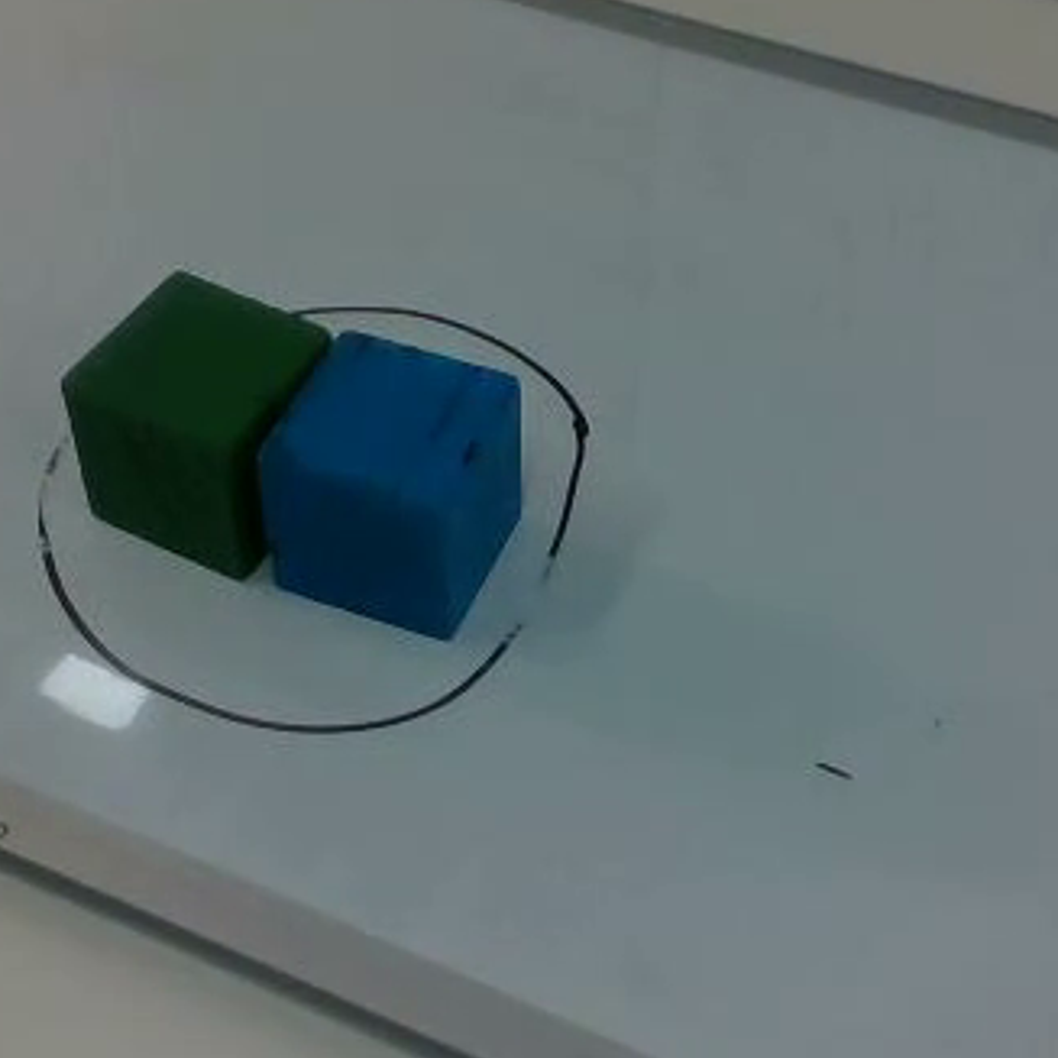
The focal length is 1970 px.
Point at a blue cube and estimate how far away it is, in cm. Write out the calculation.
Pixel: (396, 483)
Opposite edges: (349, 609), (434, 354)
Size in the image = sqrt((434 - 349)**2 + (609 - 354)**2) = 269 px
Actual size ~ 6.7 cm
Depth = focal length * actual size / size in the image = 1970 * 6.7 / 269 = 49.1 cm
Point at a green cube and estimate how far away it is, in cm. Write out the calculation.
Pixel: (192, 415)
Opposite edges: (136, 536), (234, 293)
Size in the image = sqrt((234 - 136)**2 + (536 - 293)**2) = 262 px
Actual size ~ 6.7 cm
Depth = focal length * actual size / size in the image = 1970 * 6.7 / 262 = 50.4 cm
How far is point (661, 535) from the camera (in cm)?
52.2
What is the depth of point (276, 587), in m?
0.508
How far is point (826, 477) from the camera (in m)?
0.538
